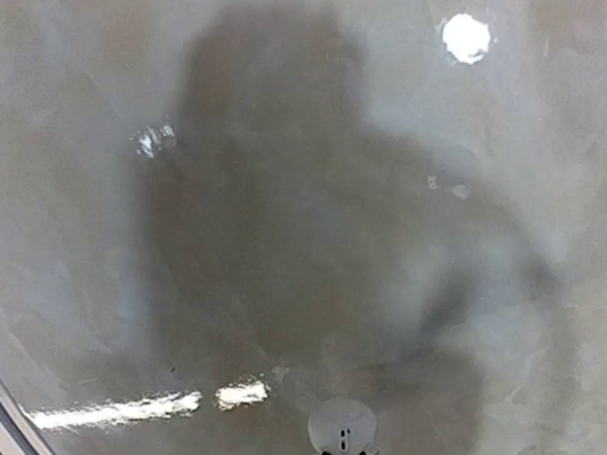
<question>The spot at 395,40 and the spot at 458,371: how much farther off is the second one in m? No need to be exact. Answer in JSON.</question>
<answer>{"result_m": 0.02}</answer>
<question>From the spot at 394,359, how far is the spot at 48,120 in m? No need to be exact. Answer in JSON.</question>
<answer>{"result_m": 0.10}</answer>
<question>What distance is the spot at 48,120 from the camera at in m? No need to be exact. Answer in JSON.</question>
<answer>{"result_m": 0.10}</answer>
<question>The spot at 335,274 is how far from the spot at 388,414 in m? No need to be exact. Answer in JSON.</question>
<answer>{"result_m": 0.04}</answer>
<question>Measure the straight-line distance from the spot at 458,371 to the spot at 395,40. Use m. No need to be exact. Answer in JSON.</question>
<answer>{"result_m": 0.08}</answer>
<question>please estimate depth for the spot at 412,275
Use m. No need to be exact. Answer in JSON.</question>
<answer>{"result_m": 0.10}</answer>
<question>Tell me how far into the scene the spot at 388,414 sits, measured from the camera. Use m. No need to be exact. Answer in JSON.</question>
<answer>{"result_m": 0.11}</answer>
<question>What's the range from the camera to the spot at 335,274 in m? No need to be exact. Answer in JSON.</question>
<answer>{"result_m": 0.10}</answer>
